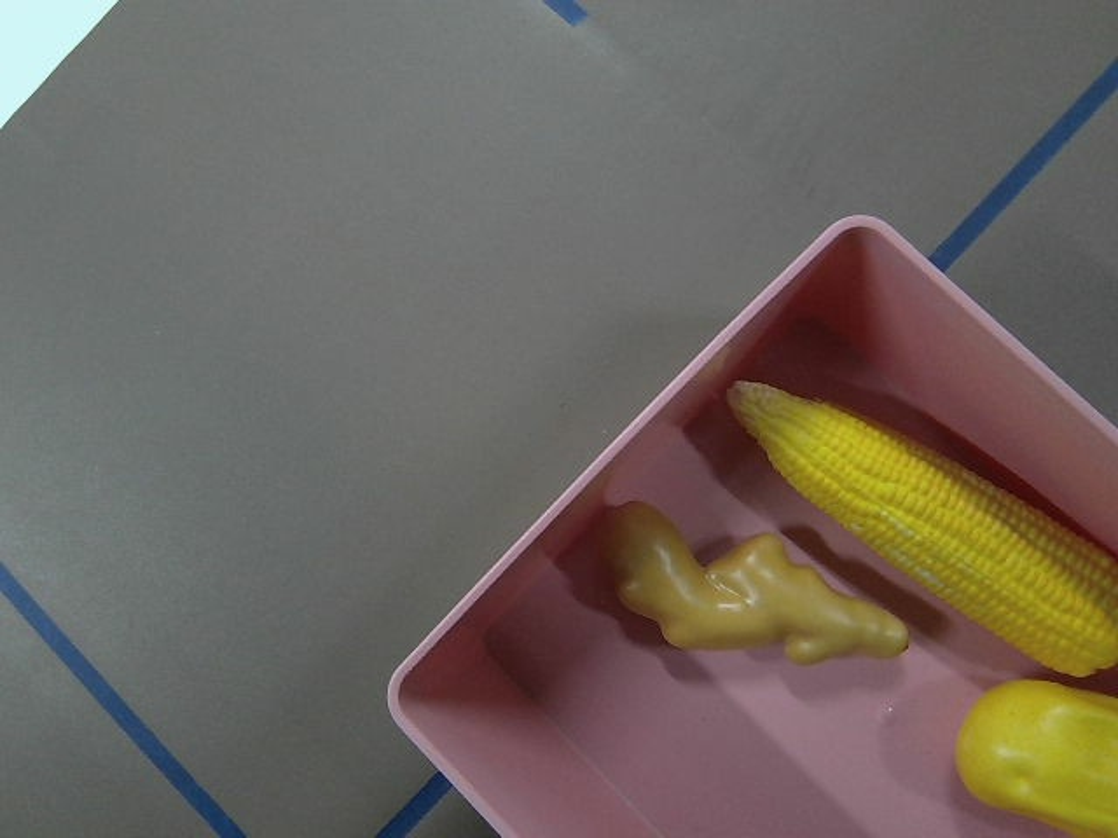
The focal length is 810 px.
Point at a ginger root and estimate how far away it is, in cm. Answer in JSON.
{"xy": [752, 604], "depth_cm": 34.0}
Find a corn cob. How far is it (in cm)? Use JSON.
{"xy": [933, 526], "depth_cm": 32.0}
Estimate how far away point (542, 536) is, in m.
0.296
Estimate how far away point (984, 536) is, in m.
0.316
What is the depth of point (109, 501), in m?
0.406
